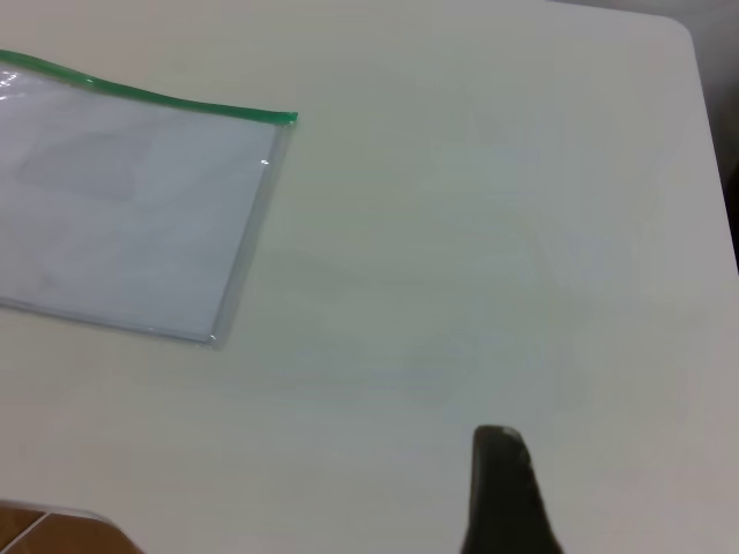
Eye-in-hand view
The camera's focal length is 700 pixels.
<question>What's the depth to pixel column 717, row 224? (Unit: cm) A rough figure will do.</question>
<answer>59 cm</answer>
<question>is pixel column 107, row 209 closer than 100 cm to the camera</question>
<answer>yep</answer>
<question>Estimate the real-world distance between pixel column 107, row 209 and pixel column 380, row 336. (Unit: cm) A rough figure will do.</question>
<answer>24 cm</answer>
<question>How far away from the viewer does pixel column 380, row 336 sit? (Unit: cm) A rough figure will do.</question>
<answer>52 cm</answer>
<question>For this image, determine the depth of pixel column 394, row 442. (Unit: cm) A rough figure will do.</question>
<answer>47 cm</answer>
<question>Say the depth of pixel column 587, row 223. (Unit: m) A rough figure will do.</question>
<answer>0.58 m</answer>
